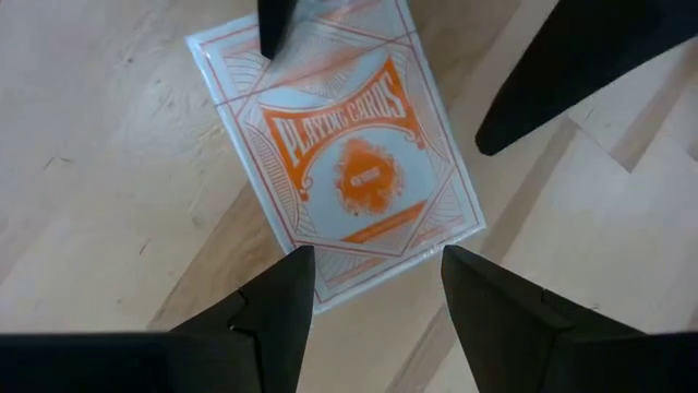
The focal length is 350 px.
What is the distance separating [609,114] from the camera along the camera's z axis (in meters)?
0.15

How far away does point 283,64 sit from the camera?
109mm

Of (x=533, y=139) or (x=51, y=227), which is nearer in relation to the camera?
(x=51, y=227)

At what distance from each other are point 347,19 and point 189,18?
0.05m

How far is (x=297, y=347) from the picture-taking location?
0.08 meters

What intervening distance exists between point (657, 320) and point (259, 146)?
0.20 meters

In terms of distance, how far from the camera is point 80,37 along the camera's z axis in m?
0.11

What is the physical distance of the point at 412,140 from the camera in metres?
0.12

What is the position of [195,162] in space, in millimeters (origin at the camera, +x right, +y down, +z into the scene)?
(-53, -13, 120)

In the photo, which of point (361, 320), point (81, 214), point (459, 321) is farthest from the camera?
point (361, 320)

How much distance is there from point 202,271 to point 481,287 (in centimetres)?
9.3

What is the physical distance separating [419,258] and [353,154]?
42 millimetres

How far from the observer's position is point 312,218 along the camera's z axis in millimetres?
111

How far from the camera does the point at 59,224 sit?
113 mm

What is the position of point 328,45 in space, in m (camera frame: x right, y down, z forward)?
(-0.007, -0.048, 0.110)

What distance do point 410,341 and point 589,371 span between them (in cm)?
10.0

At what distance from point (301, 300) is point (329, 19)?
87mm

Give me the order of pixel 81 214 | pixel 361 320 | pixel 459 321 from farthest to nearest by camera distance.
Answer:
pixel 361 320 → pixel 81 214 → pixel 459 321

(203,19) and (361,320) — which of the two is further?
(361,320)

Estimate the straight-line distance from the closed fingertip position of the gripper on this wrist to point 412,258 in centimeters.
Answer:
1.5

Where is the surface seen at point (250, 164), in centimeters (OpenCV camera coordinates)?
(-3.1, -1.1, 11.0)

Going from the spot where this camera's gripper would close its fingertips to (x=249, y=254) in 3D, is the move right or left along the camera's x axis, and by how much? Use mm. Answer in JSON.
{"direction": "left", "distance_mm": 47}

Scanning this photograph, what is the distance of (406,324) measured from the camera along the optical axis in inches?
5.65

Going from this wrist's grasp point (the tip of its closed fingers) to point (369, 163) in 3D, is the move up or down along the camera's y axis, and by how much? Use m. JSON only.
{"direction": "up", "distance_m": 0.031}

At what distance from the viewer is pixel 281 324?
0.07 meters

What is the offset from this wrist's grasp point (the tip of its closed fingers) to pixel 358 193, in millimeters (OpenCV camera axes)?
(-8, -21, 3)
